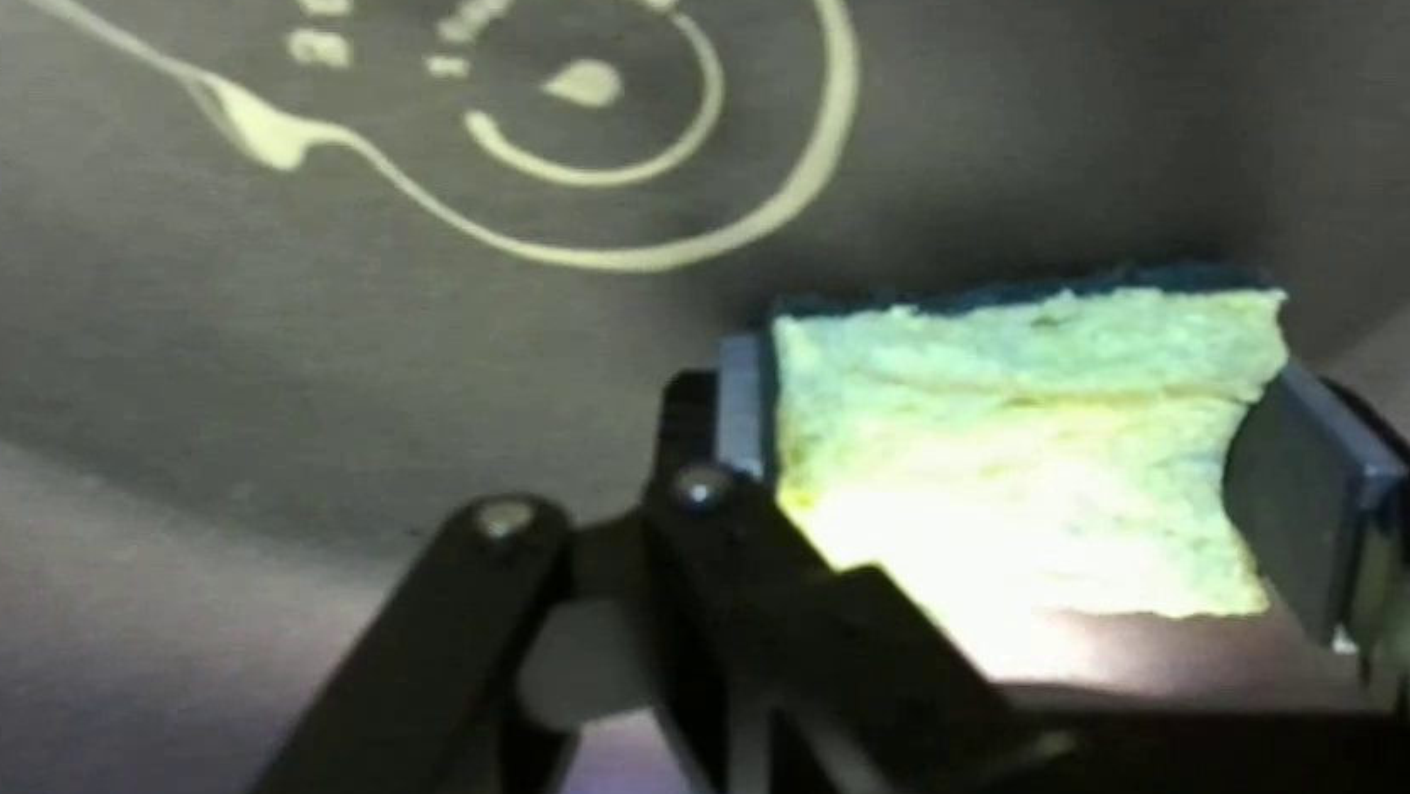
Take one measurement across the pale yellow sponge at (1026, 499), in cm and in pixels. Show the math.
Actual size ≈ 4.0 cm
Edges: (1025, 606), (1029, 303)
Size in the image = sqrt((1029 - 1025)^2 + (606 - 303)^2) = 303 px
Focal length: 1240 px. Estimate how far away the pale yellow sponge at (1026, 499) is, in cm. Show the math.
Depth = focal length * actual size / size in the image = 1240 * 4.0 / 303 = 16.4 cm
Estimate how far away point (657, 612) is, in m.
0.115
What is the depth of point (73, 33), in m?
0.131
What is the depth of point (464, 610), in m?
0.103
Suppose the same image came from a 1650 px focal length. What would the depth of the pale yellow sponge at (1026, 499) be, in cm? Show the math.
Depth = focal length * actual size / size in the image = 1650 * 4.0 / 303 = 21.8 cm
